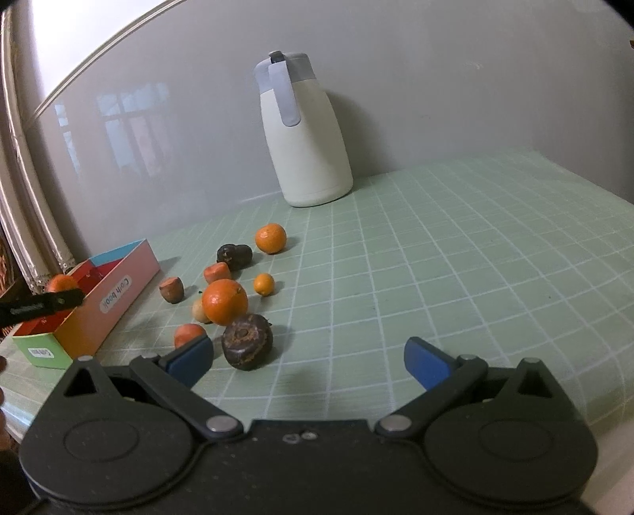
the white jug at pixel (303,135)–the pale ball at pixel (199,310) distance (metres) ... 0.30
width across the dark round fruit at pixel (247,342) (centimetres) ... 4
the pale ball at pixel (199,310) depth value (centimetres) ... 26
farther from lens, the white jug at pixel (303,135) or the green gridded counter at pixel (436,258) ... white jug
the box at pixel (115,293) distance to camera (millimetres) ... 329
